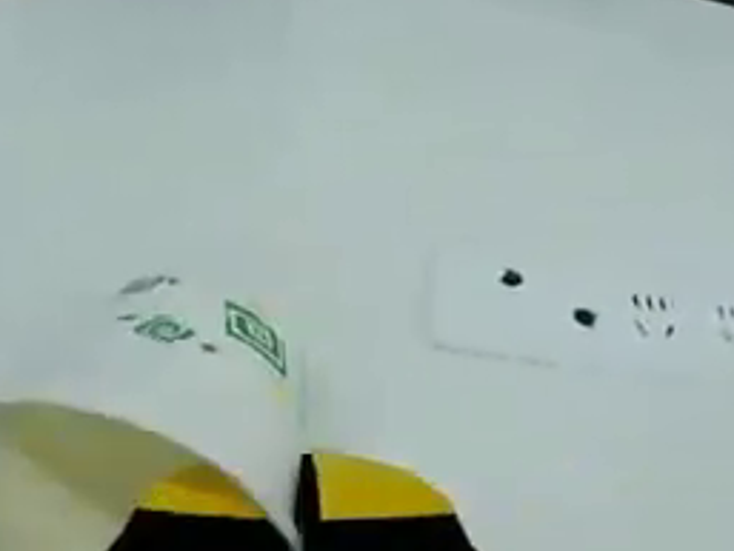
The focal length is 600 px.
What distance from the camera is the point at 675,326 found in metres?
0.227

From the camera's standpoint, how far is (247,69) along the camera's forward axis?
369 millimetres

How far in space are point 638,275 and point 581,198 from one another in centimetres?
5.7

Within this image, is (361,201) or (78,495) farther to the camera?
(361,201)

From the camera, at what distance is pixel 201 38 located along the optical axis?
40.5 cm

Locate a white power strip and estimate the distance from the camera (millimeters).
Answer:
[678, 312], 233 millimeters

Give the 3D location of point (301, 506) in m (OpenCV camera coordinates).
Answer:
(-0.010, 0.041, 0.100)

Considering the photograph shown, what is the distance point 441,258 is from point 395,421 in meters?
0.083

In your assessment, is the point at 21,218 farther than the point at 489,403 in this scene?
Yes

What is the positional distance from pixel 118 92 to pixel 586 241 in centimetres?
28.3

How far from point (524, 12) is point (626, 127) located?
212mm

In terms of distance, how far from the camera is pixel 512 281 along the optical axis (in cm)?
24.3

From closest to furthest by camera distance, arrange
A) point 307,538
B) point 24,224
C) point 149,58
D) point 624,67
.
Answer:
1. point 307,538
2. point 24,224
3. point 149,58
4. point 624,67

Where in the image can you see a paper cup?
[132,429]

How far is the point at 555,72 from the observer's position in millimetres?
405

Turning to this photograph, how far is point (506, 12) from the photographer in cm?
49.4

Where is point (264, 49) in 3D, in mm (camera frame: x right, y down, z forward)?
(-71, -157, 394)

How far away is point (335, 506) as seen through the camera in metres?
0.097

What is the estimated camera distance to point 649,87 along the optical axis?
1.326ft
